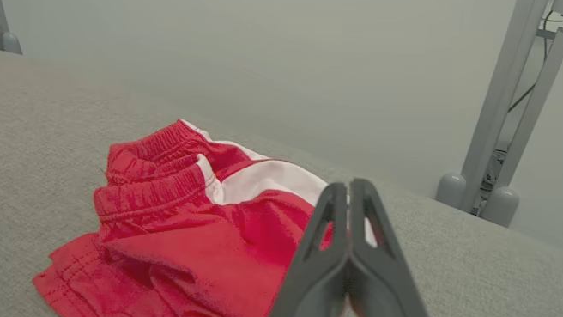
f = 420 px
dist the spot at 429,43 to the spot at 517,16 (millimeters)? roughly 111 mm
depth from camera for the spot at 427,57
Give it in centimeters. roughly 54.0 cm
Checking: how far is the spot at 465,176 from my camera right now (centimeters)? roughly 59.1 cm
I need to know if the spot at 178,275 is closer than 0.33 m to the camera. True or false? true
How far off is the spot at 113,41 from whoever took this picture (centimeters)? roughly 82.5 cm
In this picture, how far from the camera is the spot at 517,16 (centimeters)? roughly 46.5 cm
